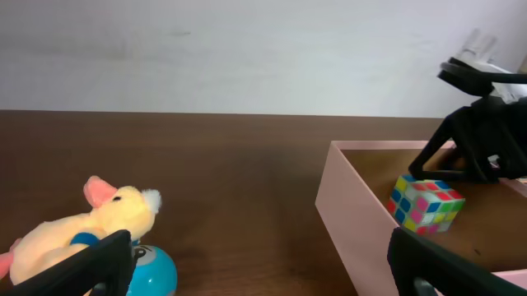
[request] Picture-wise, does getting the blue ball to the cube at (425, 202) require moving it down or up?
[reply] Up
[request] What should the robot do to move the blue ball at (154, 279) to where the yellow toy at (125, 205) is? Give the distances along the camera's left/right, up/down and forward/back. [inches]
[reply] 1.5 inches left, 2.0 inches up, 1.2 inches forward
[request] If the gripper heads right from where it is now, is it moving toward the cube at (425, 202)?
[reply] Yep
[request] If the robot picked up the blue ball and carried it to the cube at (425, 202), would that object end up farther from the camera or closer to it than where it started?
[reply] Farther
